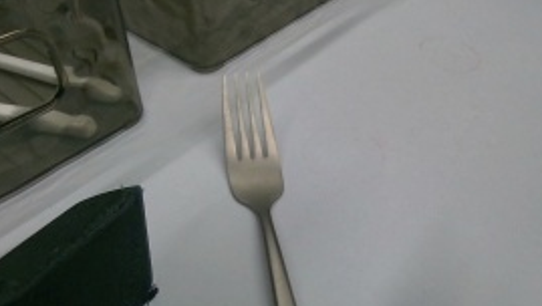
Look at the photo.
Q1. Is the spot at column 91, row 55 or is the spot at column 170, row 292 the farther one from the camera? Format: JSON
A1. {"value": "spot at column 91, row 55"}

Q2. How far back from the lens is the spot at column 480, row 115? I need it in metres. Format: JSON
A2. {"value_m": 0.233}

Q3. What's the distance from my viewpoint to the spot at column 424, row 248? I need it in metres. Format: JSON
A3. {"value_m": 0.174}

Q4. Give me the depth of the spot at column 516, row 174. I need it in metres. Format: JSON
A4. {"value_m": 0.203}

